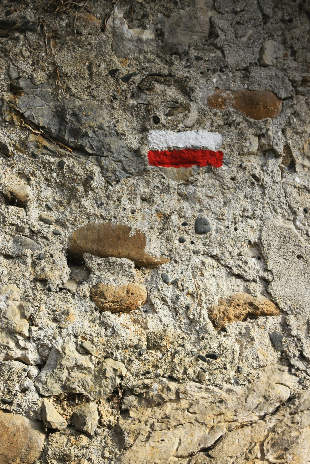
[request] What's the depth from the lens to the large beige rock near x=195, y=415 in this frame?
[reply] 25.5 inches.
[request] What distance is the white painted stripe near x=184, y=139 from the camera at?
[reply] 28.4 inches.
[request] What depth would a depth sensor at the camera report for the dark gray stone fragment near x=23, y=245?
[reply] 26.2 inches.
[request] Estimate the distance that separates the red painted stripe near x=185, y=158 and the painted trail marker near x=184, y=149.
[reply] 0.5 inches.
